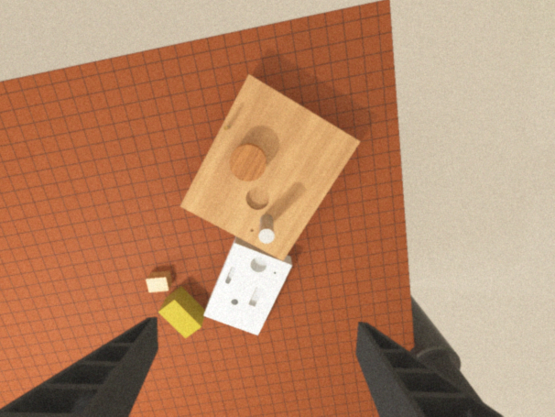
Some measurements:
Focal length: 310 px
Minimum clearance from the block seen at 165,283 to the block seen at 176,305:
1.3 cm
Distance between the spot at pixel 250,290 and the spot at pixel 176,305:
12.2 cm
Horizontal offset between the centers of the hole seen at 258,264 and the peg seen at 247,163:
16.8 cm
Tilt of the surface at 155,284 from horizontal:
0°
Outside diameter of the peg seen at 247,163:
4.9 cm
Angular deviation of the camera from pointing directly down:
18°
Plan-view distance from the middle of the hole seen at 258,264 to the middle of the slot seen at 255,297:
5.8 cm
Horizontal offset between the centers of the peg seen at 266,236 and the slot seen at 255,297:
13.8 cm
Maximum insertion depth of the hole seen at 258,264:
1.2 cm
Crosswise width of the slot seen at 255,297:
1.3 cm
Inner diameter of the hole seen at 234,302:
1.3 cm
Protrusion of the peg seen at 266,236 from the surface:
6.2 cm
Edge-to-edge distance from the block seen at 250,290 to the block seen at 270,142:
0.5 cm
